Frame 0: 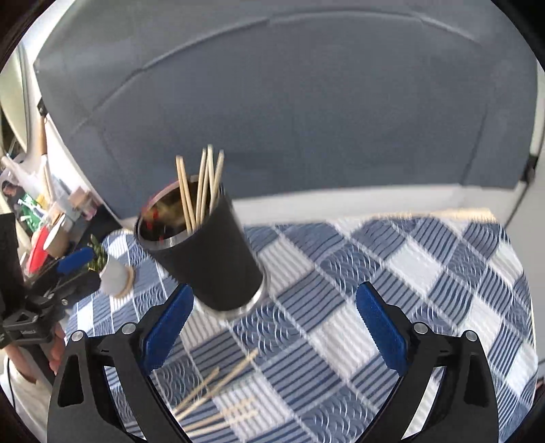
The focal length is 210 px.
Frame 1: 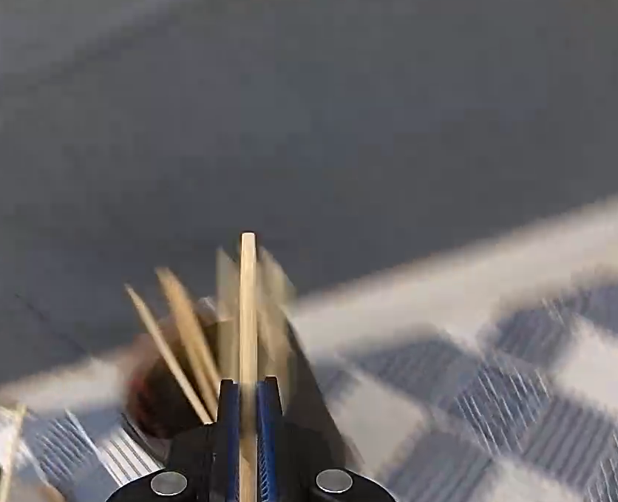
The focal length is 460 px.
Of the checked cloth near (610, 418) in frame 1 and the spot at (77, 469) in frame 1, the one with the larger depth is the spot at (77, 469) in frame 1.
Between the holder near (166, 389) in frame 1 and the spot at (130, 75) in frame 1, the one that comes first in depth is the holder near (166, 389) in frame 1.
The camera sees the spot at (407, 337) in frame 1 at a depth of 41.1 centimeters.
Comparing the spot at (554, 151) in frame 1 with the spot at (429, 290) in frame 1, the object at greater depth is the spot at (429, 290) in frame 1.
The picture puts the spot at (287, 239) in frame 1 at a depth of 41.4 centimeters.
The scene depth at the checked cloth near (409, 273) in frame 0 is 24.6 centimeters.
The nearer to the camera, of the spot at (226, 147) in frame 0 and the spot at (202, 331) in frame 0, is the spot at (202, 331) in frame 0.
